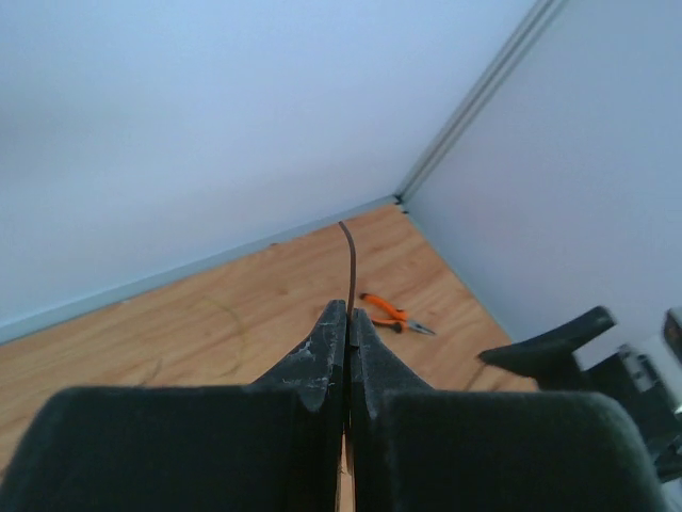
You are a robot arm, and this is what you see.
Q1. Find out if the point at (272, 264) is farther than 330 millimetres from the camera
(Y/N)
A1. Y

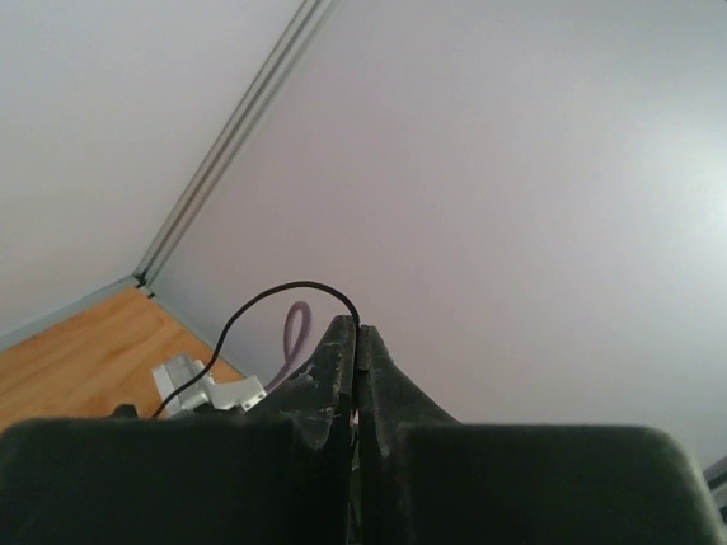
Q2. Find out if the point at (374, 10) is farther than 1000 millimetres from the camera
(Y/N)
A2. N

